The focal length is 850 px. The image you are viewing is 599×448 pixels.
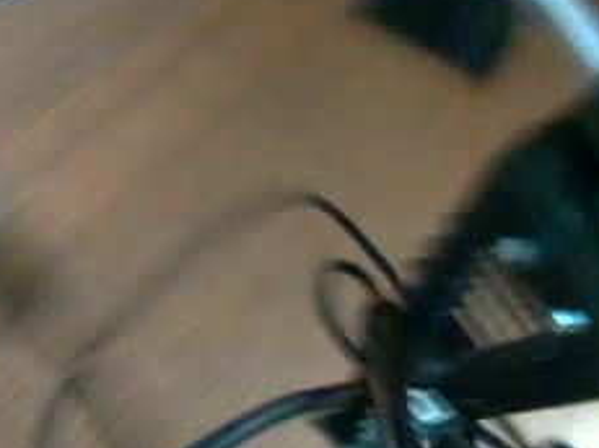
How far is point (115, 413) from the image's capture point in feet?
1.527

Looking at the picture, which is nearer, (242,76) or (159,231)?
(159,231)

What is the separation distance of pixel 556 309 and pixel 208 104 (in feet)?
1.449

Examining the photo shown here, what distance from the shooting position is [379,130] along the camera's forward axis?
0.646 m

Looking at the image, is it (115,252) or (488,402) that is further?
(115,252)

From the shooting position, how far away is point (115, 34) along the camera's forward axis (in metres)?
0.614

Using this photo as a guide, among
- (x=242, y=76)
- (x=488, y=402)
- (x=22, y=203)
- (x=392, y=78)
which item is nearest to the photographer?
(x=488, y=402)

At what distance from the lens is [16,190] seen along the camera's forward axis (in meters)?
0.523

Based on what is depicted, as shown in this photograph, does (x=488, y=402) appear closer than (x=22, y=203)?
Yes

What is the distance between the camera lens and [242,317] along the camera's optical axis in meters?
0.521

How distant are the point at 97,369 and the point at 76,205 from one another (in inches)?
4.17

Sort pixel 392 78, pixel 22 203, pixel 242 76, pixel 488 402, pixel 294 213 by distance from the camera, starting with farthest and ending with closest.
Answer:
pixel 392 78 > pixel 242 76 > pixel 294 213 > pixel 22 203 > pixel 488 402

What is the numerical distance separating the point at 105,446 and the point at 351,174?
0.853ft

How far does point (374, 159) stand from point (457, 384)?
427 mm

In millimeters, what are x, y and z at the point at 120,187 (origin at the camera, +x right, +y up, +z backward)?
(-107, 22, -544)

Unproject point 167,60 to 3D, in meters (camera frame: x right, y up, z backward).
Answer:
(-0.089, 0.113, -0.615)

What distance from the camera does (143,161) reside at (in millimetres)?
561

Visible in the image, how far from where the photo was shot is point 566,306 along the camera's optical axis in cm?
19.1

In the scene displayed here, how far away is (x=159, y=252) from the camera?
529 millimetres

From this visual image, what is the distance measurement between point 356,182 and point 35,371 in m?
0.255

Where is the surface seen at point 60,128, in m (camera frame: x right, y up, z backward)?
(-0.145, 0.059, -0.555)

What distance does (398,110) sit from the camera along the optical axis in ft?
2.185

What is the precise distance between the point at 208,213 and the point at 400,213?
14.1 centimetres
